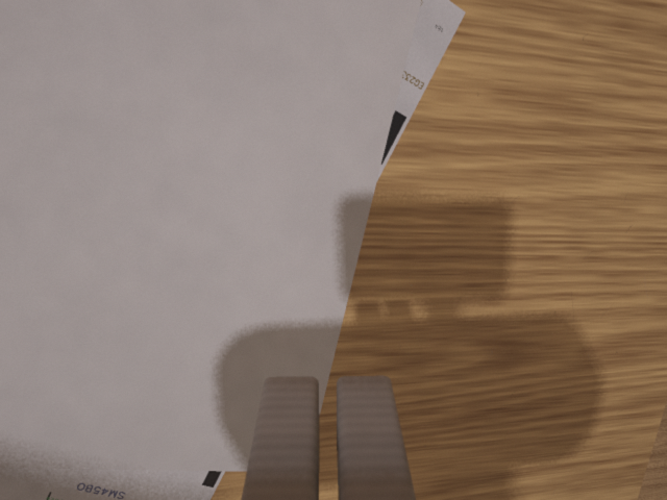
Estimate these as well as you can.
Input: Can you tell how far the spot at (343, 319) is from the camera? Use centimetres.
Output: ~20.7 centimetres
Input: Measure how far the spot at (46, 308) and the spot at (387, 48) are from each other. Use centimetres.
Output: ~15.6 centimetres
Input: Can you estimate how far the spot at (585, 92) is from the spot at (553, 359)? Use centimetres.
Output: ~12.6 centimetres
